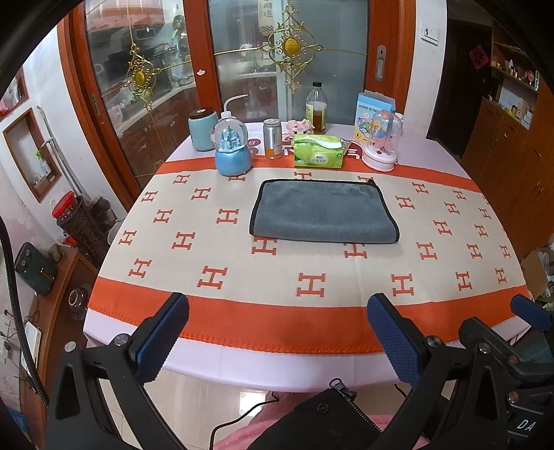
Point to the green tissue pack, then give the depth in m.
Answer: [319, 152], 0.528 m
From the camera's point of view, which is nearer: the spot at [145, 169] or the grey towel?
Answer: The grey towel.
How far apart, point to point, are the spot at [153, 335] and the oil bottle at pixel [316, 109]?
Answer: 0.756 m.
